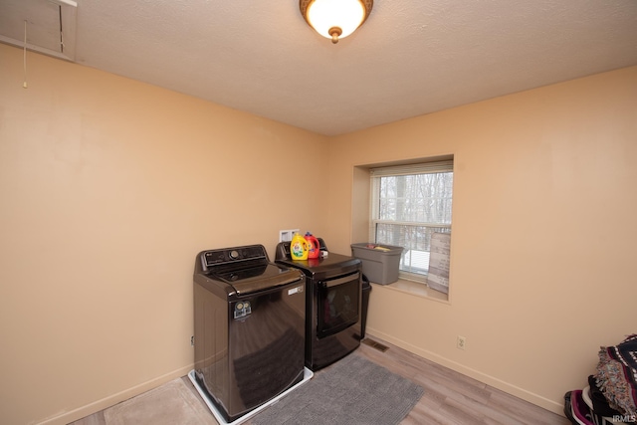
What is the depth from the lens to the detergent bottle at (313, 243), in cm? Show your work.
Opposite edges: (309, 232), (314, 259)
True span parallel to the image plane ≈ 28.5 cm
Span in the image = √((314 - 309)² + (259 - 232)²) = 27 px
Focal length ≈ 250 px
Distance = focal length · true span / span in the image = 250 · 28.5 / 27 = 263.9 cm
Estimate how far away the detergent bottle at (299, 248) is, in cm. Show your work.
Opposite edges: (297, 232), (297, 260)
True span parallel to the image plane ≈ 28.8 cm
Span in the image = 260 - 232 = 28 px
Distance = focal length · true span / span in the image = 250 · 28.8 / 28 = 257.1 cm
